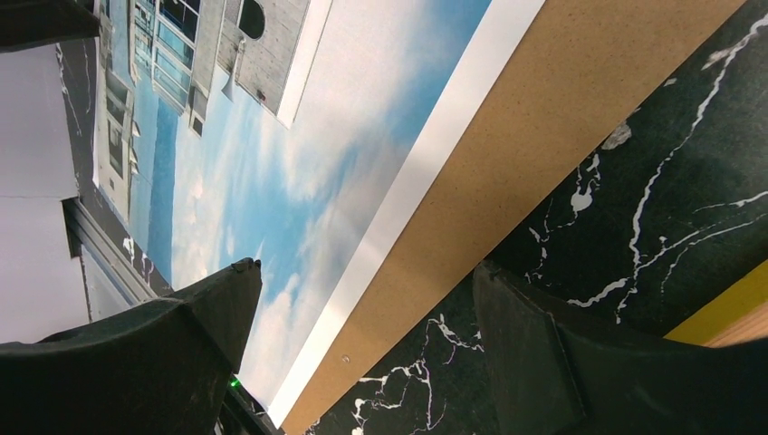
Q: How far in front of the tool tip does the pane seen at [167, 63] sit along the approach axis, ignoring sideways offset? Report lengths in inches. Roughly is fine. Just the number.
A: 6
Q: Please say if the brown backing board seen at [603, 47] is on the left or right of the tool.
A: right
Q: teleop check: sideways distance from claw to the pane seen at [167, 63]? Report lengths in inches. Roughly is fine. Just the number. Use signs: + is right.
A: -5
Q: camera to the brown backing board seen at [603, 47] distance pls
Report lengths in inches. Roughly is fine. Just the number.
A: 4
